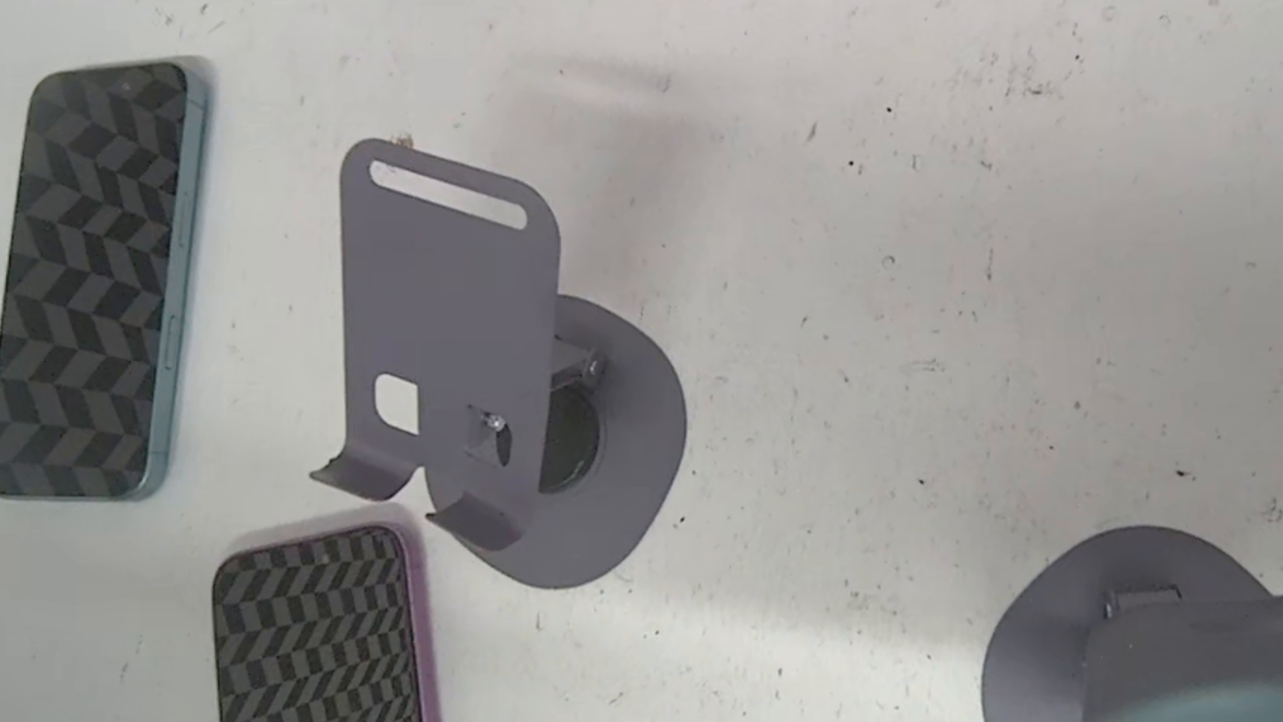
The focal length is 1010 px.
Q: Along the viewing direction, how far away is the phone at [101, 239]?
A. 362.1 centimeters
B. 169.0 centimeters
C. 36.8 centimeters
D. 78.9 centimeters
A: C
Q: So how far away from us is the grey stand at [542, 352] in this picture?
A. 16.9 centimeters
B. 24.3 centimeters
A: B
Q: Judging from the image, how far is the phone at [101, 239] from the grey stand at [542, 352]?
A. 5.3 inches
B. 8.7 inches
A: B
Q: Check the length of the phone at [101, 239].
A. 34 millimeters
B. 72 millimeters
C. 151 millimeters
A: C
